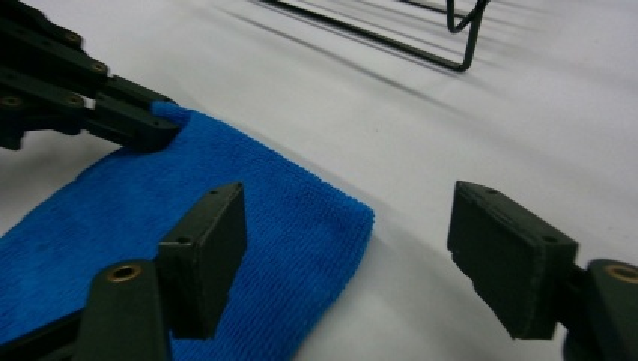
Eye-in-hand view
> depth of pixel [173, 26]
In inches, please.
10.8 in
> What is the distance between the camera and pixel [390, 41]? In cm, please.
20.2 cm
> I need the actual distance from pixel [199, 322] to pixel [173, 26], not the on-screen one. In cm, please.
27.8 cm
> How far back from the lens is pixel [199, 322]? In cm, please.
6.7 cm
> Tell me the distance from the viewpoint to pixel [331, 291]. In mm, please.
119 mm
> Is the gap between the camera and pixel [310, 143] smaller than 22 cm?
yep
